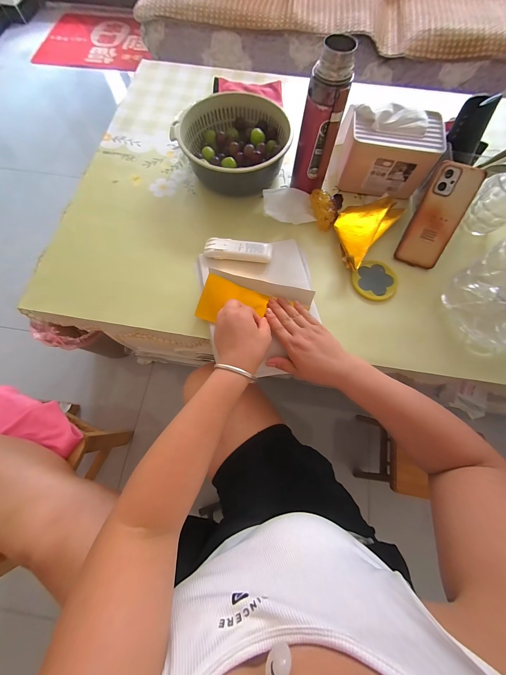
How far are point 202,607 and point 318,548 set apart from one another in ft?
0.43

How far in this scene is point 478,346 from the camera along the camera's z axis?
1.357 feet

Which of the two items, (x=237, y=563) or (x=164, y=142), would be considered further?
(x=164, y=142)

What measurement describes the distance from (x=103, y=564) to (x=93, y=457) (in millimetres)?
572

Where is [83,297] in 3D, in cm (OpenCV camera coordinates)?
(-32.0, -7.5, 46.0)

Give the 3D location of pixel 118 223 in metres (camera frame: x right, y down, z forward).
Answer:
(-0.279, -0.235, 0.503)

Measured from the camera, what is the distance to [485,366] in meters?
0.41

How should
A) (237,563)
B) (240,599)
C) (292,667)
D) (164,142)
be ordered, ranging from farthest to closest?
(164,142) > (237,563) > (240,599) > (292,667)

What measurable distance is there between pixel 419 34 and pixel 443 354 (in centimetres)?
121.9

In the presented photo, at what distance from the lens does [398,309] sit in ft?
1.40

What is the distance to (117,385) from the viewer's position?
934 millimetres

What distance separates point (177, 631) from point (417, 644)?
0.20 metres

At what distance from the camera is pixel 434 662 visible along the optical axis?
0.17 m

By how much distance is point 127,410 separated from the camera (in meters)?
0.94

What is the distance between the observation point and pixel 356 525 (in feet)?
1.44

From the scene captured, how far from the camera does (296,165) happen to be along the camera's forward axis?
0.49 m

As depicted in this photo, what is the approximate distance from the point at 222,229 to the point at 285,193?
0.15 meters

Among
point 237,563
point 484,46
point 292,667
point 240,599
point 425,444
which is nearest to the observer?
point 292,667

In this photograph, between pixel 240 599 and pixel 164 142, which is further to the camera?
pixel 164 142

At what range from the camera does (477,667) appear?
0.15 meters

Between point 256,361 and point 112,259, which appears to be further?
point 112,259

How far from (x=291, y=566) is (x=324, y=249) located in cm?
48.2

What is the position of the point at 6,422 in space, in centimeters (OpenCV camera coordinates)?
(-57.6, 19.9, 56.8)
